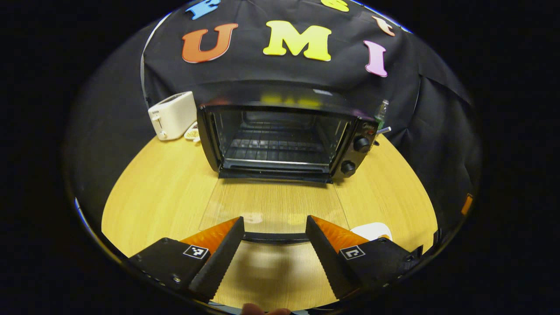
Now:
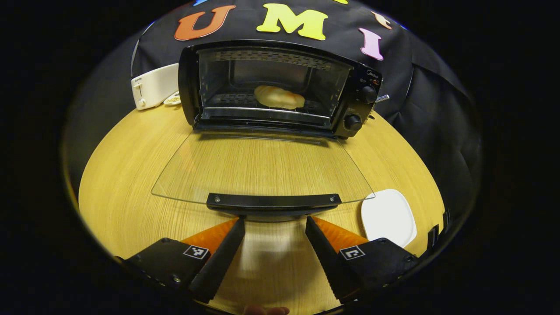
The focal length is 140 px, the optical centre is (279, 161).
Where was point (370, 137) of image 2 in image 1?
[368, 170]
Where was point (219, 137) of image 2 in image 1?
[239, 181]
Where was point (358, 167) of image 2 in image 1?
[349, 204]
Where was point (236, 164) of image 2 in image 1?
[254, 207]
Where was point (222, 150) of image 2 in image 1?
[242, 194]
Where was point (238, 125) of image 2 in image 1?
[253, 173]
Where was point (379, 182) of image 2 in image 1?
[367, 216]
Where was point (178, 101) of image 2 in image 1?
[197, 137]
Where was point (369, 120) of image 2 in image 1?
[370, 151]
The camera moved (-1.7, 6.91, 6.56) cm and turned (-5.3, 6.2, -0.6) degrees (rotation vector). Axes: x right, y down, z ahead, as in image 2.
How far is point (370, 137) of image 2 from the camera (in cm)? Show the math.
Same point in image 1: (368, 170)
Lens distortion: too large to triangulate
Depth ≈ 29.9 cm
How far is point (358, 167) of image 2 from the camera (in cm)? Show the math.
Same point in image 1: (349, 204)
Lens distortion: too large to triangulate
Depth ≈ 21.1 cm
